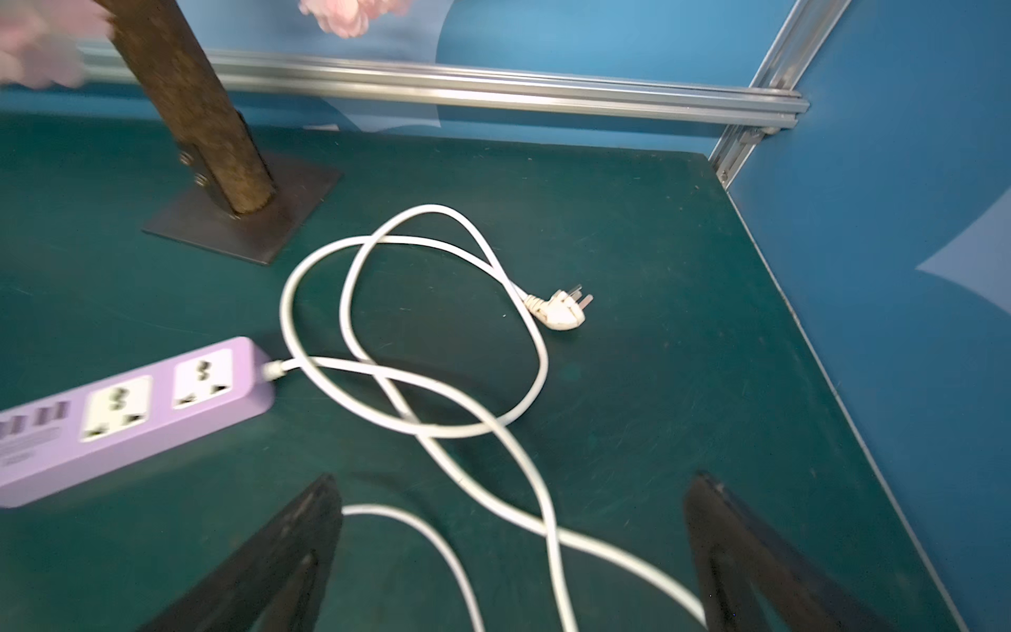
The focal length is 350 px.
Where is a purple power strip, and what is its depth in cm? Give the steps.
Pixel: (100, 426)
Edge pixels: (116, 376), (143, 458)
Size in the image = sqrt((143 - 116)^2 + (458 - 376)^2) = 86 px
Real size: about 5.8 cm
Distance from the camera = focal length * real size / size in the image = 350 * 5.8 / 86 = 23.6 cm
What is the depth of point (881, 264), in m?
0.303
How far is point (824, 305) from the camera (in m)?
0.342
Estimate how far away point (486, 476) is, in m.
0.261
